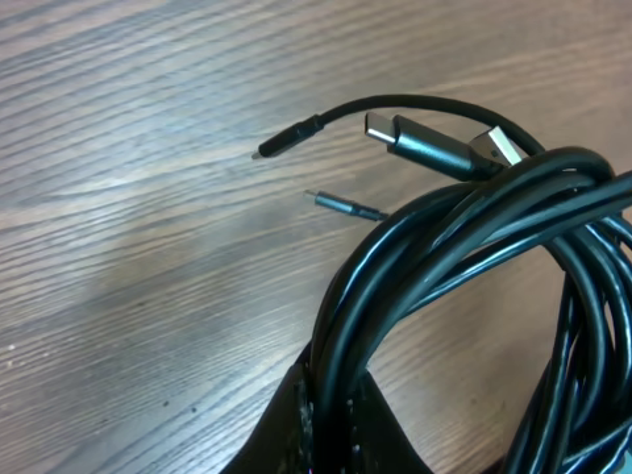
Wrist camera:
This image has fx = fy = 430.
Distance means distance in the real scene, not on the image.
The distance of the point at [531, 285] from the point at [117, 435] is about 38 cm.
In this image, the depth of the point at [458, 304] is roughly 39 cm.
As the crow flies, the point at [273, 235] to the point at [458, 304] is 19 cm.
Of the point at [469, 321] and the point at [108, 129], the one farther from the camera is the point at [469, 321].
The depth of the point at [16, 262] is 28 cm.
Comparing the point at [531, 285] with the point at [273, 235], the object at greater depth is the point at [531, 285].
The distance from the camera to the point at [117, 435] comes out to 31 cm.
The straight-line distance between the point at [469, 321] and the point at [16, 262] is 36 cm.
